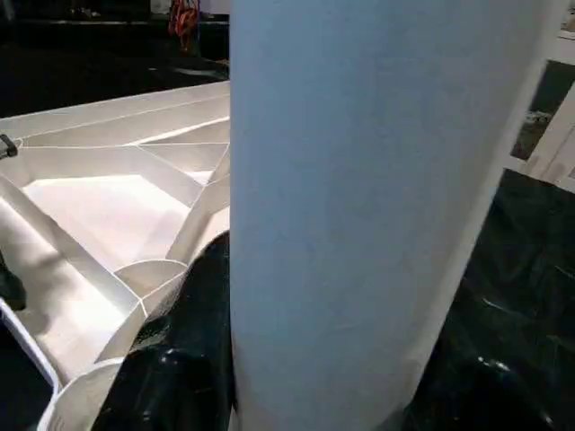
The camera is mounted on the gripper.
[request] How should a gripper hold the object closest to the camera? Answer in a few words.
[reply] Firmly, by its opposite sides.
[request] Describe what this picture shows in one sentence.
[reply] A pale, column-like object fills the middle of a close-up view, with a white structure divided into angular compartments on the left and shiny black material around it.
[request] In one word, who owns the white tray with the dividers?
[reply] Unknown.
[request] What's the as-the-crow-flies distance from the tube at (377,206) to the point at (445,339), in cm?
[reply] 3.2
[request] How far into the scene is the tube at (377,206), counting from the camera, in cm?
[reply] 5.5
